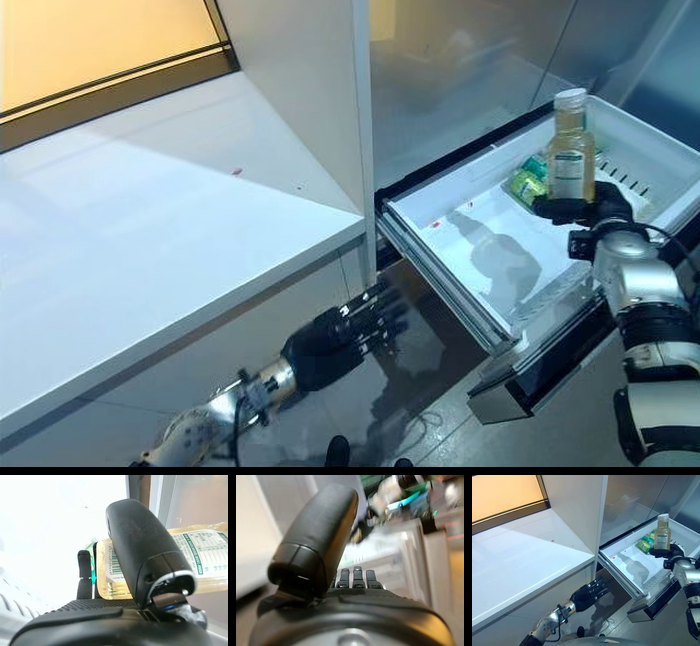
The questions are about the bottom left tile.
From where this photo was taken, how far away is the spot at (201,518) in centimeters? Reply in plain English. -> It's roughly 22.3 cm from the lens.
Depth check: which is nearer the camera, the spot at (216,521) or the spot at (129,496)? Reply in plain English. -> Should be the spot at (216,521).
